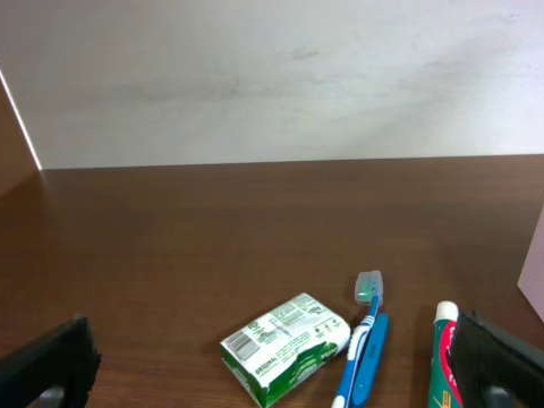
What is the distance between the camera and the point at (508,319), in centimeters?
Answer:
Estimated at 30.1 cm.
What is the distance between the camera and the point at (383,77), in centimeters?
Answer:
Estimated at 55.0 cm.
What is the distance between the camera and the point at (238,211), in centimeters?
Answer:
Estimated at 50.4 cm.
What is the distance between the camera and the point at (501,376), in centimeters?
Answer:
Estimated at 7.4 cm.
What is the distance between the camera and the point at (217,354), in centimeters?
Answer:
Estimated at 29.8 cm.
